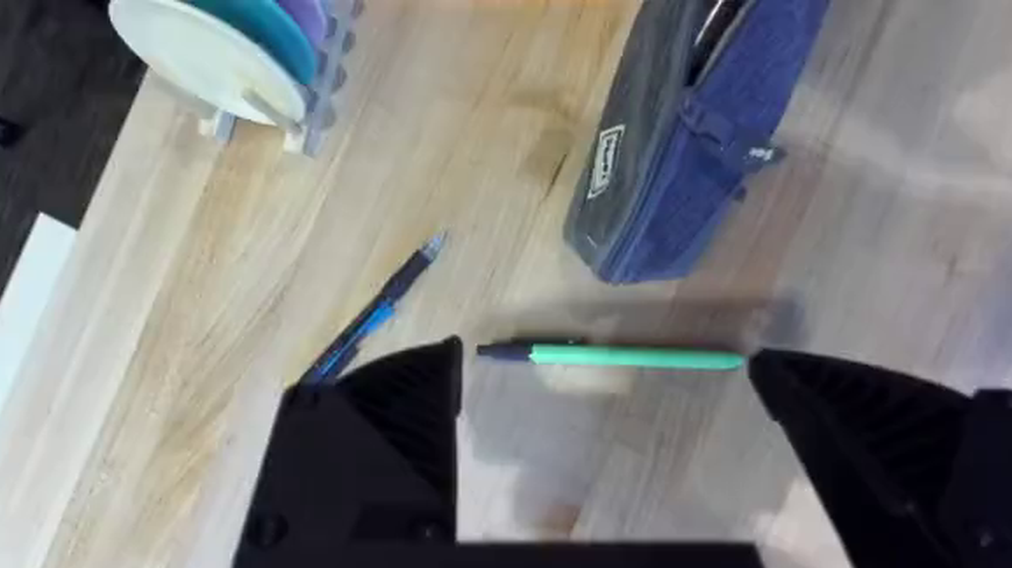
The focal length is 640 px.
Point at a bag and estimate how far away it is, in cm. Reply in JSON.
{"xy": [716, 51], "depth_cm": 27.8}
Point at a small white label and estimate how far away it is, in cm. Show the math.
Pixel: (611, 137)
Edge pixels: (596, 197), (613, 127)
Size in pixels = sqrt((613 - 596)^2 + (197 - 127)^2) = 72 px
Physical size ≈ 3.7 cm
Depth = focal length * physical size / size in pixels = 640 * 3.7 / 72 = 32.9 cm
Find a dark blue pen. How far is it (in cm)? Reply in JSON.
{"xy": [341, 351], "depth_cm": 39.9}
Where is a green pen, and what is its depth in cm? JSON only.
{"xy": [516, 351], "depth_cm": 37.0}
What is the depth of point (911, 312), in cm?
33.0
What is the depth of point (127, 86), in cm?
157.2
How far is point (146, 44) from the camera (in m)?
0.376
